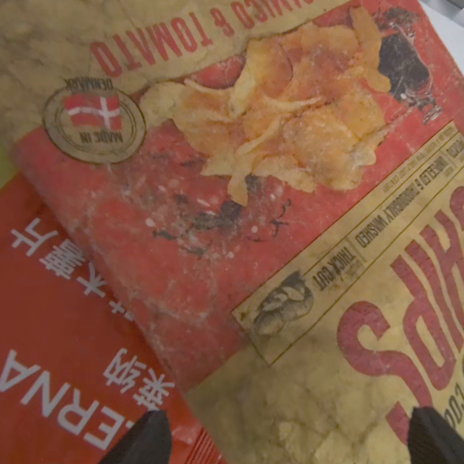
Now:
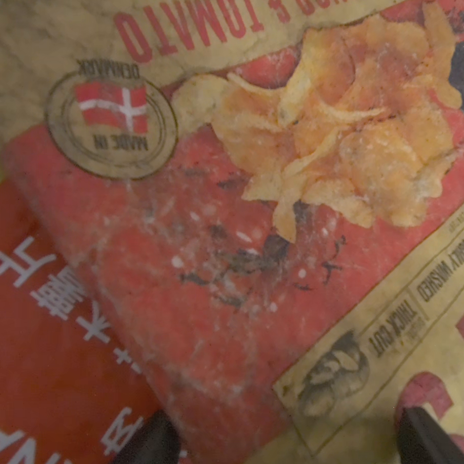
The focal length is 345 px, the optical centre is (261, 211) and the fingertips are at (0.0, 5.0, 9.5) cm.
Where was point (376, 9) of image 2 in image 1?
[309, 18]
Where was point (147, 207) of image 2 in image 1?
[124, 183]
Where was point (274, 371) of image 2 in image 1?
[233, 302]
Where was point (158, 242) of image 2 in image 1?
[134, 208]
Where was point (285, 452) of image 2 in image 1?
[245, 363]
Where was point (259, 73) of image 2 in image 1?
[211, 77]
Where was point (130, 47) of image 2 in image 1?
[104, 66]
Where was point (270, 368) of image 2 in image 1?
[230, 299]
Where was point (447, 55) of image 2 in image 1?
[375, 48]
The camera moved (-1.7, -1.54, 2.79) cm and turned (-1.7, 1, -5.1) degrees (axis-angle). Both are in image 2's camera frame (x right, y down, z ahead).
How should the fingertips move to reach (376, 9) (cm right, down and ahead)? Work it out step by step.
In image 1: (309, 18)
Lens distortion: small
With the camera's turn undone = (309, 18) rotated by (1.7, -1, 5.1) degrees = (321, 10)
Shift in x = 321 - 376 = -55 px
Pixels from centre = 321 - 261 = 60 px
Depth = (focal length * move right - pixels from centre * move ahead) / shift = (345 * (-1.7) - 60 * 2.79) / (-55) = (-586.5 - 167.4) / (-55) = -753.9 / (-55) = 13.7 cm
Right of the camera ~ 4.5 cm
Down from the camera ~ -7.6 cm
From the fingertips = (right, down, depth) - fingertips = (4.5, -7.6, 13.7) - (0.0, 5.0, 9.5) = (4.5, -12.6, 4.2) cm
Between the fingers? no
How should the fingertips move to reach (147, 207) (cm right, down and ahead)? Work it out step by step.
In image 1: (124, 183)
Lens distortion: small
With the camera's turn undone = (124, 183) rotated by (1.7, -1, 5.1) degrees = (120, 160)
Shift in y = 160 - 207 = -47 px
Pixels from centre = 160 - 211 = -51 px
Depth = (focal length * move down - pixels from centre * move ahead) / shift = (345 * (-1.54) - (-51) * 2.79) / (-47) = (-531.3 - (-142.29)) / (-47) = -389.01 / (-47) = 8.3 cm
Right of the camera = (x - centre x) * depth / focal length = (147 - 261) * 8.3 / 345 = -2.7 cm
Down from the camera = (y - centre y) * depth / focal length = (207 - 211) * 8.3 / 345 = -0.1 cm
From the fingertips = (right, down, depth) - fingertips = (-2.7, -0.1, 8.3) - (0.0, 5.0, 9.5) = (-2.7, -5.1, -1.2) cm
Between the fingers? no
